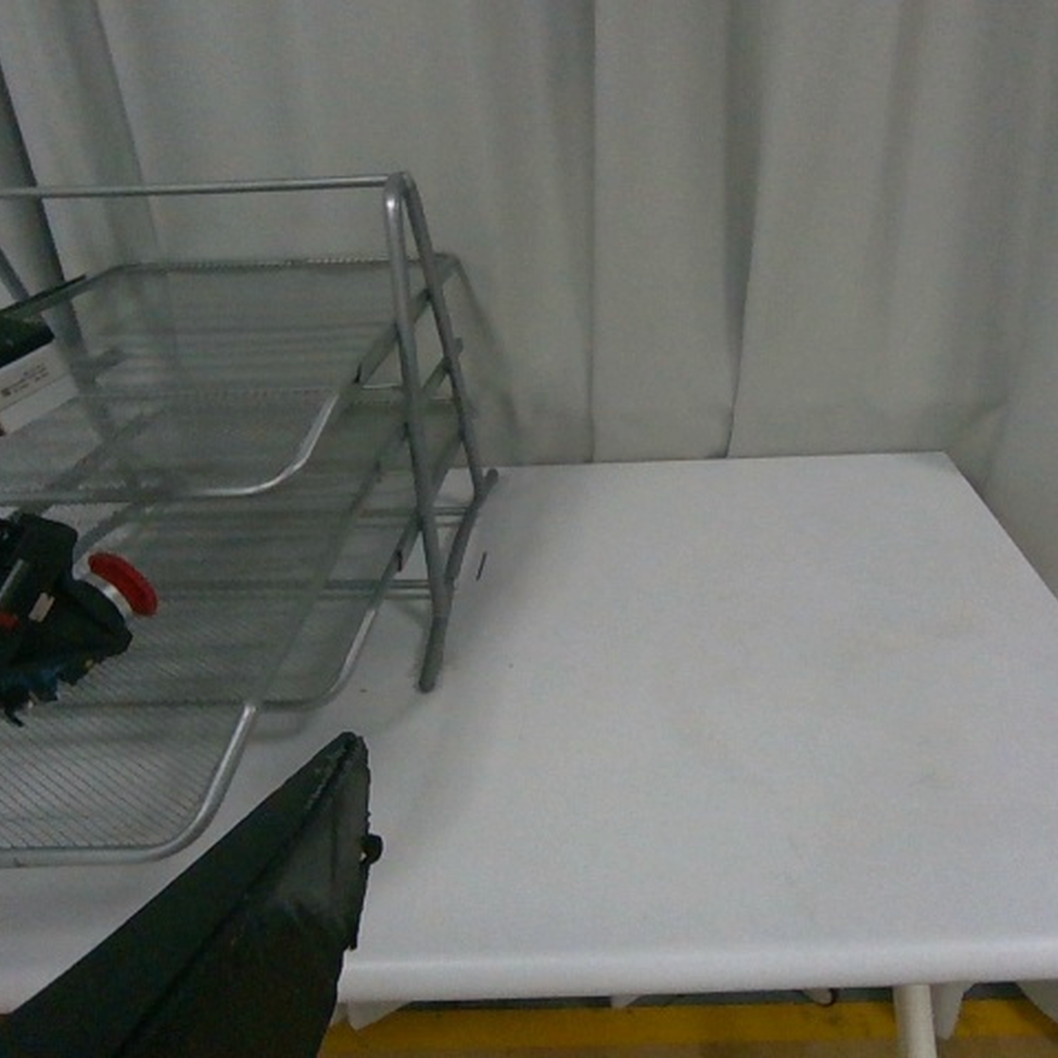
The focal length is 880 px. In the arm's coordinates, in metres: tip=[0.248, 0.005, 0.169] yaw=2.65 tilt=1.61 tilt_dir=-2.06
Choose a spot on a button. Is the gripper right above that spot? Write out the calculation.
Button: pixel (126, 583)
Where the gripper would land: below the picture
Error right in the picture ≈ -0.233 m
Error up in the picture ≈ 0.257 m
Picture right, in the arm's axes = (cos(yaw), sin(yaw)) = (cos(2.65), sin(2.65)) = (-0.882, 0.472)
Picture up, in the arm's axes = (-sin(yaw), cos(yaw)) = (-0.472, -0.882)
Move = error right × picture right + error up × picture up = -0.233 × (-0.882, 0.472) + 0.257 × (-0.472, -0.882) = (0.084, -0.337) m
New position = tip + move = (0.248, 0.005) + (0.084, -0.337) = (0.332, -0.332) m
Length of the move = √(0.084² + (-0.337)²) = 0.347 m
Lined up (within 0.02 m)? 0.347 ≥ 0.02, so no
